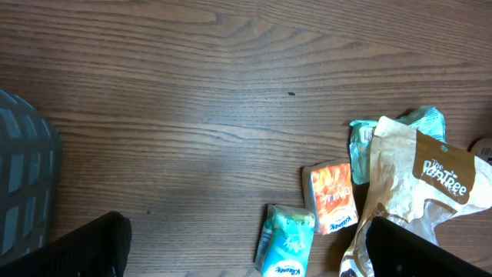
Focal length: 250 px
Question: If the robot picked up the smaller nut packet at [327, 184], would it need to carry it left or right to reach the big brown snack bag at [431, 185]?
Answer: right

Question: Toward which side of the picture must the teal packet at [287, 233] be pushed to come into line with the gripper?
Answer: left

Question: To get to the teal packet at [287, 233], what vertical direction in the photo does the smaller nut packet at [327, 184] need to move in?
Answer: down

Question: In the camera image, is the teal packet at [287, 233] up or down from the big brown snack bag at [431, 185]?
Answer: down

